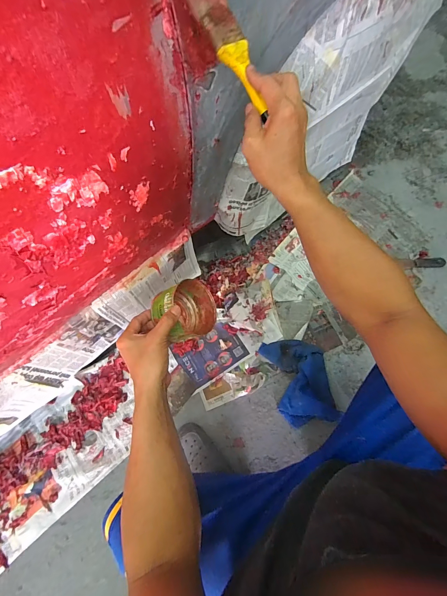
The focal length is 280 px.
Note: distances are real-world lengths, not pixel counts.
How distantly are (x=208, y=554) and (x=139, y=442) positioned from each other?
0.201 metres

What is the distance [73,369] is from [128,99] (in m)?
0.680

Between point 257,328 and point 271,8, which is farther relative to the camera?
point 257,328

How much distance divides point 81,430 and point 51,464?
0.372 feet

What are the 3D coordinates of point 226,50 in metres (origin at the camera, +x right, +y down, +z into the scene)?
(0.004, -0.293, 0.329)

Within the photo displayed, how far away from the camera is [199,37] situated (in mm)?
368

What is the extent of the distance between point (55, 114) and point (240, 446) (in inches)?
33.06

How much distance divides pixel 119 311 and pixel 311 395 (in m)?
0.582

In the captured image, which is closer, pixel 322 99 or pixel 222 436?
pixel 322 99

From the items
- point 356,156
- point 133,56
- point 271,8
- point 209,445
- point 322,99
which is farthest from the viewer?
point 356,156

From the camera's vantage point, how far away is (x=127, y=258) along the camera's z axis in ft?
1.962

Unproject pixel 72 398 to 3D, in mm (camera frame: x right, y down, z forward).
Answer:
(-470, 314, 863)

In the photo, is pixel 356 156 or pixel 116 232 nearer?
pixel 116 232

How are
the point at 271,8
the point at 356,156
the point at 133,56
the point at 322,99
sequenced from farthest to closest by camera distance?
the point at 356,156 → the point at 322,99 → the point at 271,8 → the point at 133,56

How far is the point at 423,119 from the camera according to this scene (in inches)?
48.69

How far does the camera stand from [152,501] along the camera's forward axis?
33.4cm

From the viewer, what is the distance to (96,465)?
0.798 m

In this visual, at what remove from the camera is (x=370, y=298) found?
0.340 m

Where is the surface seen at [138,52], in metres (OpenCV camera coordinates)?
(-0.102, -0.296, 0.336)

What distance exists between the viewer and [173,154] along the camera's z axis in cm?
47.1

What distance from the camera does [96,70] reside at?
317 mm

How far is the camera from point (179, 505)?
13.36 inches

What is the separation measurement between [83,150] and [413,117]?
4.882 ft
